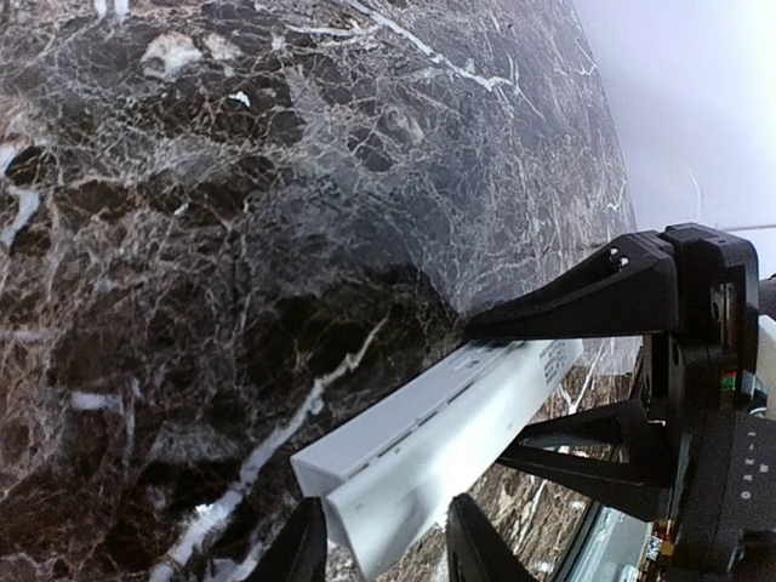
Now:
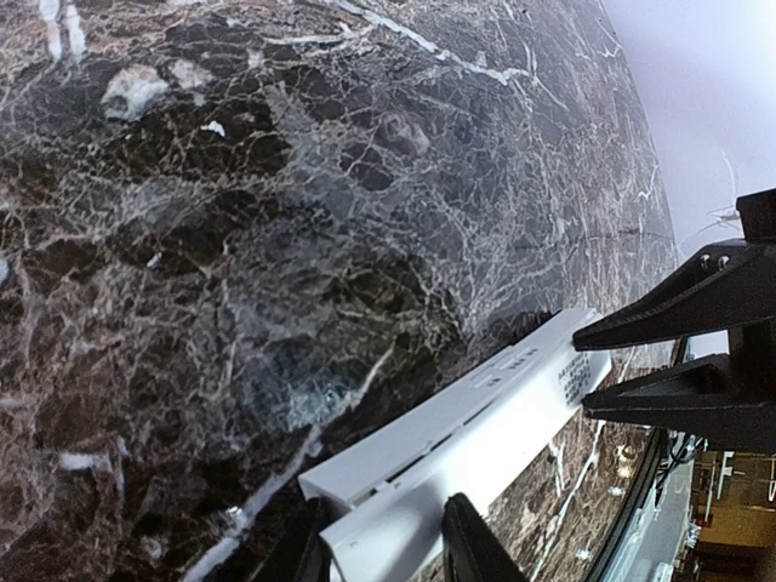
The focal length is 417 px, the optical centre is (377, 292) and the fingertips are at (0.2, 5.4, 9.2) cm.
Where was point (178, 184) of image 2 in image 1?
[207, 144]
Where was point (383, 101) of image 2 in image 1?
[385, 93]
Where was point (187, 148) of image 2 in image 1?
[216, 112]
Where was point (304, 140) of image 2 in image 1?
[318, 119]
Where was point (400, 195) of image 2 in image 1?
[397, 179]
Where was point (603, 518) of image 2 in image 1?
[572, 511]
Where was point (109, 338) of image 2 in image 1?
[133, 279]
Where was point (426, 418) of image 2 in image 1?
[414, 396]
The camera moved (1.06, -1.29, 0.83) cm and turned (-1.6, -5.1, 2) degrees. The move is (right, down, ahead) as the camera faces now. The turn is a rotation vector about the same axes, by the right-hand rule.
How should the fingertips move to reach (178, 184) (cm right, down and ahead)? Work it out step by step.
In image 1: (207, 144)
Lens distortion: large, but it has little effect on this depth
Corrected for the turn = (207, 144) rotated by (1.6, 5.1, -2) degrees = (242, 141)
Parallax in x = 242 - 178 = 64 px
Pixels from centre = 242 - 377 = -135 px
Depth = (focal length * move right - pixels from centre * move ahead) / parallax = (417 * 1.06 - (-135) * 0.83) / 64 = (442.02 - (-112.05)) / 64 = 554.07 / 64 = 8.7 cm
Right of the camera: about -4.6 cm
Down from the camera: about -2.5 cm
Offset = (right, down, depth) - fingertips = (-4.6, -2.5, 8.7) - (0.2, 5.4, 9.2) = (-4.8, -7.9, -0.5) cm
Would closing now pinch that exact spot? no
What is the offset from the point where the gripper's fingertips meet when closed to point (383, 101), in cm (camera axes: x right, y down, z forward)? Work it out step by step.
In image 1: (385, 93)
Lens distortion: large, but it has little effect on this depth
Corrected for the turn = (385, 93) rotated by (1.6, 5.1, -2) degrees = (415, 77)
Parallax in x = 415 - 383 = 32 px
Pixels from centre = 415 - 377 = 38 px
Depth = (focal length * move right - pixels from centre * move ahead) / parallax = (417 * 1.06 - 38 * 0.83) / 32 = (442.02 - 31.54) / 32 = 410.48 / 32 = 12.8 cm
Right of the camera: about 0.2 cm
Down from the camera: about -6.3 cm
Offset = (right, down, depth) - fingertips = (0.2, -6.3, 12.8) - (0.2, 5.4, 9.2) = (0.0, -11.7, 3.6) cm
Would closing now pinch that exact spot? no
